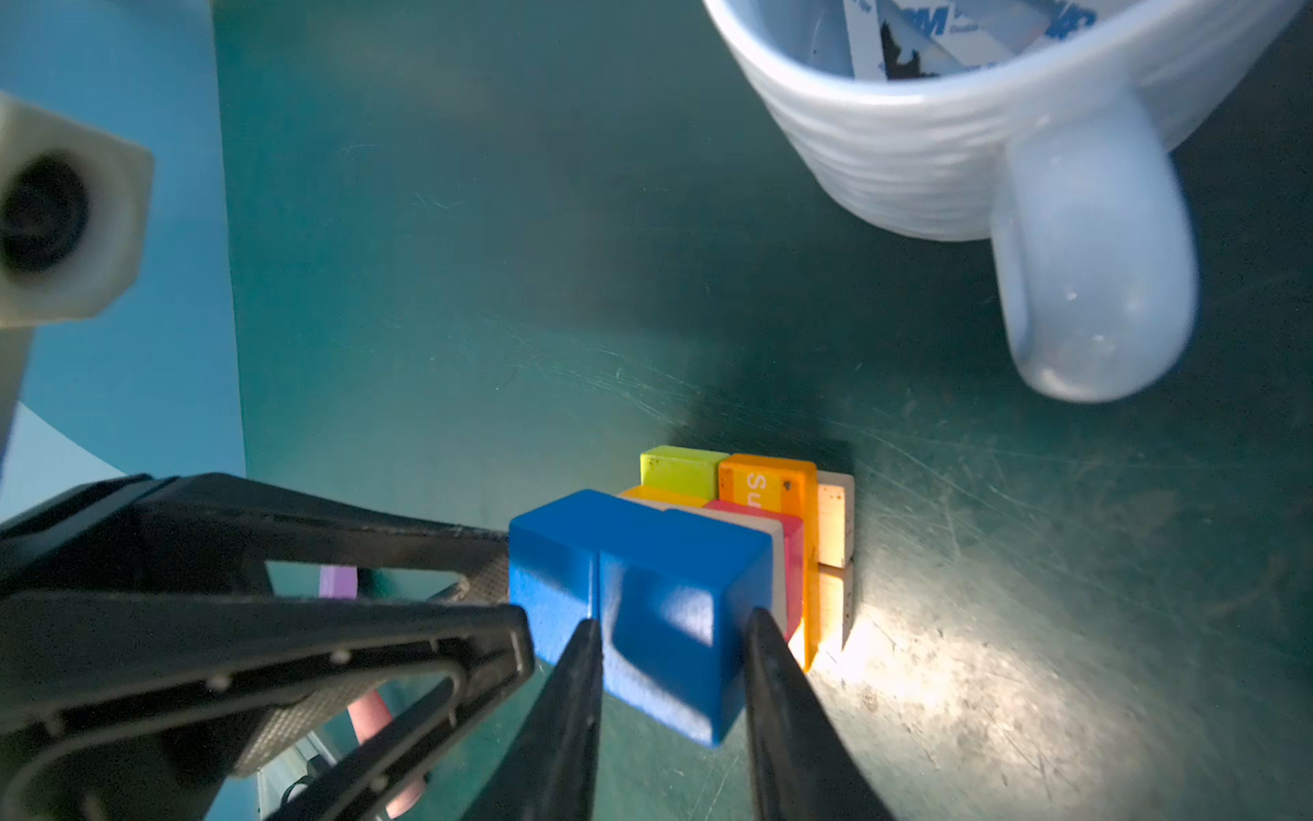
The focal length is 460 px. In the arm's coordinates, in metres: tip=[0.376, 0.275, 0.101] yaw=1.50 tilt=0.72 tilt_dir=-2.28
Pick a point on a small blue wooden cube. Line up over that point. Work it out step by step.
Small blue wooden cube: at (681, 571)
Spot straight below the gripper: (655, 639)
Offset right in the image ≈ 0.006 m
Offset up in the image ≈ 0.014 m
Image right, in the arm's axes = (cos(yaw), sin(yaw)) = (cos(1.50), sin(1.50)) = (0.071, 0.997)
Image up, in the arm's axes = (-sin(yaw), cos(yaw)) = (-0.997, 0.071)
Move = offset right · image right + offset up · image up = 0.006 · (0.071, 0.997) + 0.014 · (-0.997, 0.071) = (-0.014, 0.007) m
Goal = tip + move = (0.376, 0.275) + (-0.014, 0.007) = (0.362, 0.282) m
Length of the move = √((-0.014)² + 0.007²) = 0.016 m
Already lined up (within 0.02 m)? 0.016 < 0.02, so yes
